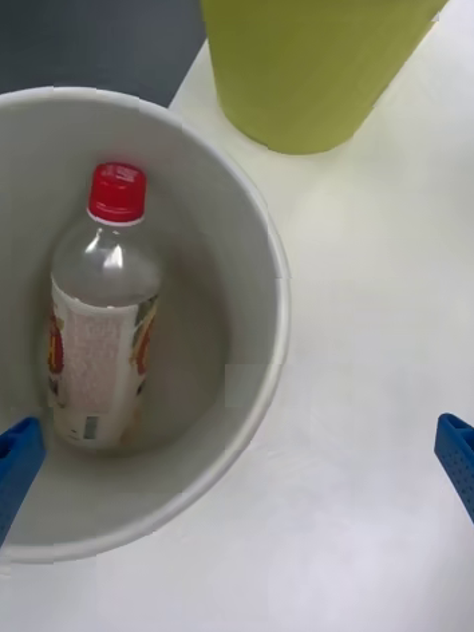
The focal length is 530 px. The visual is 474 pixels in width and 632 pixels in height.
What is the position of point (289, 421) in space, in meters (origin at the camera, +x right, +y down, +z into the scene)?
(0.044, 0.087, 0.446)

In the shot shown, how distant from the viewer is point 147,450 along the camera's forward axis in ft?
1.370

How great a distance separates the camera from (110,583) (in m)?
0.417

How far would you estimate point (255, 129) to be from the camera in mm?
473

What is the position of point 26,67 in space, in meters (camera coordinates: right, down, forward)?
(-0.357, -0.420, 0.863)

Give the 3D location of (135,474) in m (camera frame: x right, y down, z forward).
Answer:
(-0.063, 0.098, 0.335)

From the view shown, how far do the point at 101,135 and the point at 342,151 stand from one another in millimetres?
293

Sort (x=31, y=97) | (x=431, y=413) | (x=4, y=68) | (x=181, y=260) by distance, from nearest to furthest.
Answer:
(x=31, y=97) → (x=181, y=260) → (x=431, y=413) → (x=4, y=68)

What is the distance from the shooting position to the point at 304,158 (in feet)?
1.638

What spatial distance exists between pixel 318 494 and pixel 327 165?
29.7 cm

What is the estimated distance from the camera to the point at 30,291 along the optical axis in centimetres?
38.7

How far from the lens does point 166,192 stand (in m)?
0.316

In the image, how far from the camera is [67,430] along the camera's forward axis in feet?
1.261

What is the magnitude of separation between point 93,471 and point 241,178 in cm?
22.1

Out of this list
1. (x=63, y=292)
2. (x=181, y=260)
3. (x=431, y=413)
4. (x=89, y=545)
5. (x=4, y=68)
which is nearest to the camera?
(x=89, y=545)

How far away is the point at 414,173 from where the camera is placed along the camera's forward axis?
0.498 m

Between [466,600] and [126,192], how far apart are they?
0.401 metres

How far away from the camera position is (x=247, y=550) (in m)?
0.424

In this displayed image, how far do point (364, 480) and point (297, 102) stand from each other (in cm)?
30.9

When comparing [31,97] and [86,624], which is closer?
[31,97]

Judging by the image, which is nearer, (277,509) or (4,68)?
(277,509)

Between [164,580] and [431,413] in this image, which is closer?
[164,580]

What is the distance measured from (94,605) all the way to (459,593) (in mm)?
283
